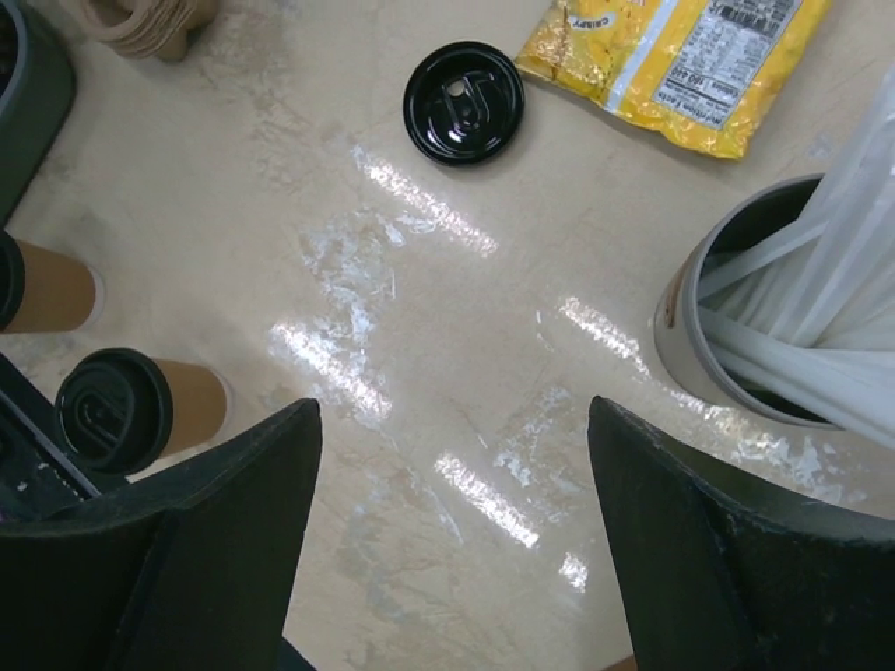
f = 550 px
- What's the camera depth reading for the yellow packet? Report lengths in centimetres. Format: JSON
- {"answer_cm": 35.6}
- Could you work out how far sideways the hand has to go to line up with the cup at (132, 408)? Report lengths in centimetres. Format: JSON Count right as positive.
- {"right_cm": -20.9}
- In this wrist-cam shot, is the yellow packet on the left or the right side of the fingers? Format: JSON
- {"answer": "right"}
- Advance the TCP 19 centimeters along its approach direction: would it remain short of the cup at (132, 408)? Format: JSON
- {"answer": false}
